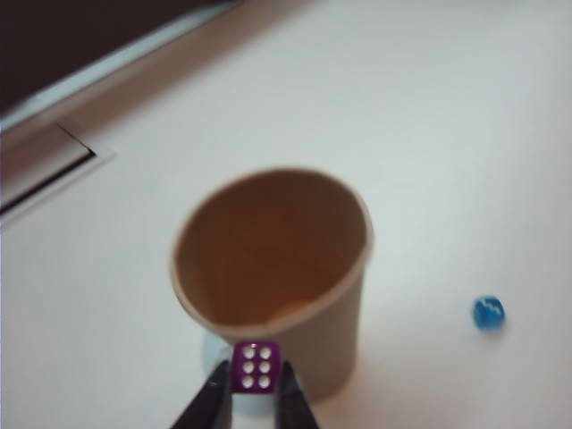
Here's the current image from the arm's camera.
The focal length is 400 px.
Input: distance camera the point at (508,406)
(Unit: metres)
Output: about 0.185 m
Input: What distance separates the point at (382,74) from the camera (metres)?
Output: about 0.386 m
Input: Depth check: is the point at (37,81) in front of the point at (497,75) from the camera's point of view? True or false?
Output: false
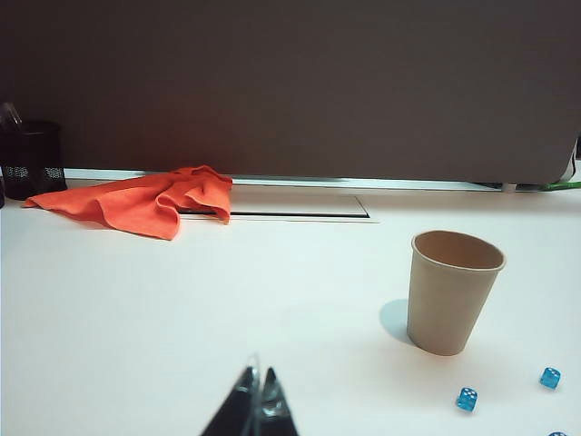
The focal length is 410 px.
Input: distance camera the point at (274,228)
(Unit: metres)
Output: about 0.578 m
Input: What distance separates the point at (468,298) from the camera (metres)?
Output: about 0.335 m
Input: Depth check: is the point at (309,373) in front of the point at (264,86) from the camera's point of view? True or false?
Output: true
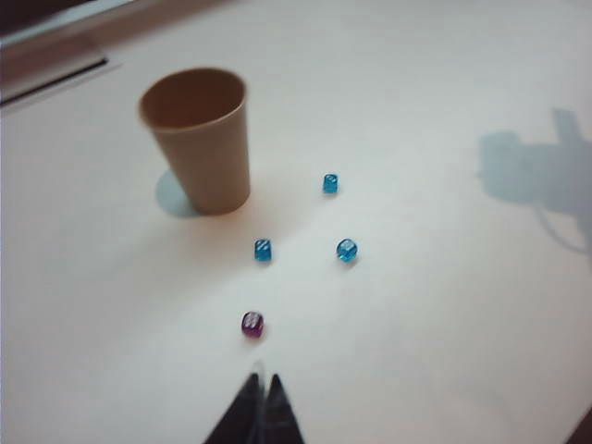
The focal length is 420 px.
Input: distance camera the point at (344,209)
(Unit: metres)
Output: about 0.342 m
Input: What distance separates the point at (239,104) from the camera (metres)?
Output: about 0.309 m
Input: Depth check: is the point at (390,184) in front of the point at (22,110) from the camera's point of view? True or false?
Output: true
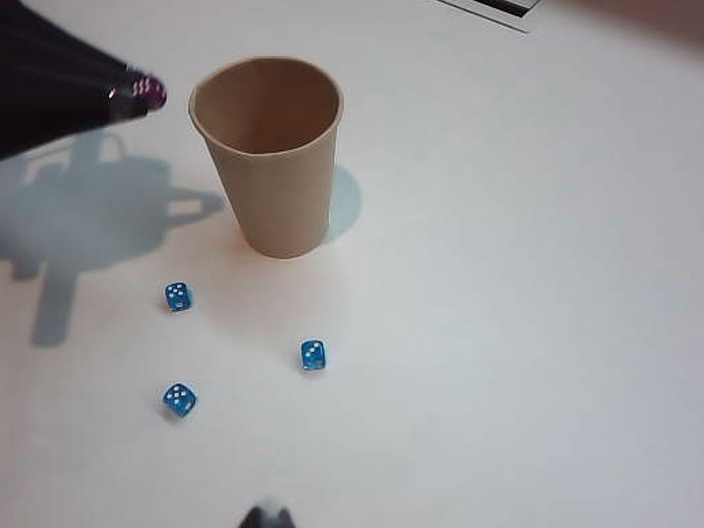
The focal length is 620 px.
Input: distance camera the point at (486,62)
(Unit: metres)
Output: about 0.468 m
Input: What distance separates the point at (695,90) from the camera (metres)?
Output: about 0.443 m
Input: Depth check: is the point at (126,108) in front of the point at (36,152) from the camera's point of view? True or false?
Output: true
